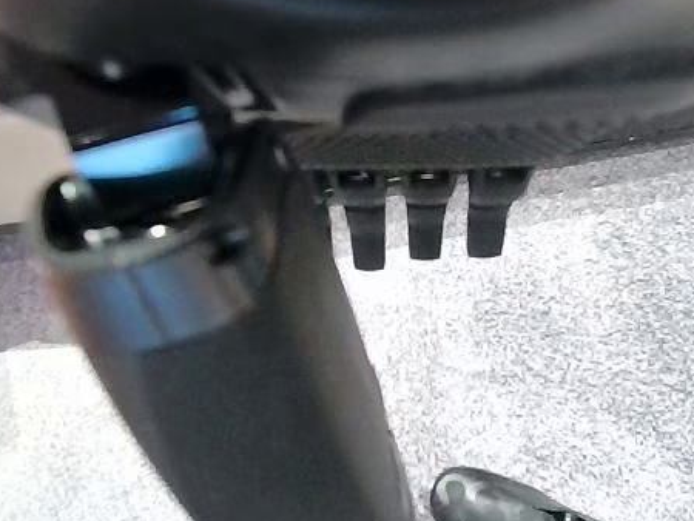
<question>Could you tell me how far apart the spot at pixel (164, 447) and the spot at pixel (674, 68) really are (inches)?</question>
<answer>3.3 inches.</answer>
<question>I need the actual distance from the spot at pixel (298, 190) to the spot at pixel (619, 390), not the on-screen one. Report lengths in inches.</question>
<answer>19.2 inches.</answer>
<question>Estimate depth: the spot at pixel (298, 190). Report lengths in inches.</question>
<answer>2.5 inches.</answer>
<question>Distance from camera: which is greater, the spot at pixel (164, 447) or the spot at pixel (613, 520)?</question>
<answer>The spot at pixel (613, 520).</answer>
<question>The spot at pixel (574, 503) is how far from the spot at pixel (613, 520) (inches)?</question>
<answer>1.4 inches.</answer>
<question>How much more depth does the spot at pixel (574, 503) have than the spot at pixel (674, 68) (inches)?</question>
<answer>13.6 inches.</answer>
<question>camera to the spot at pixel (619, 390) distance pls
Report lengths in inches.</question>
<answer>17.4 inches.</answer>
<question>From where this photo was taken, how far away is the spot at pixel (565, 88) (inches)?</question>
<answer>2.4 inches.</answer>
